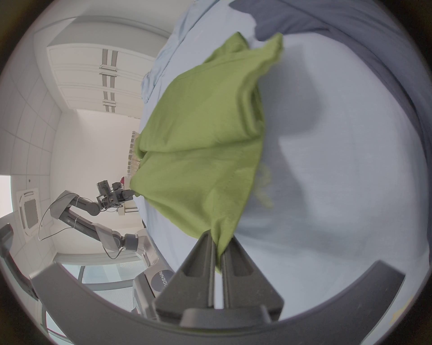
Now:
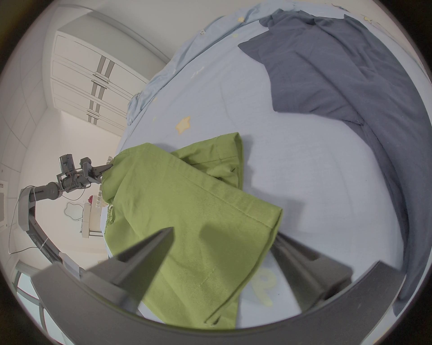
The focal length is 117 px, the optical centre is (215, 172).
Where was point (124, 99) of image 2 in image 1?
[136, 81]
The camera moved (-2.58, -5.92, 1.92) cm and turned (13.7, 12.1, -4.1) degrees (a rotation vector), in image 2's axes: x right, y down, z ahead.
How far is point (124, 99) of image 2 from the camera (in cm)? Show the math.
Match in image 1: (136, 81)
Lens distortion: too large to triangulate
Depth by eye ≈ 107.9 cm
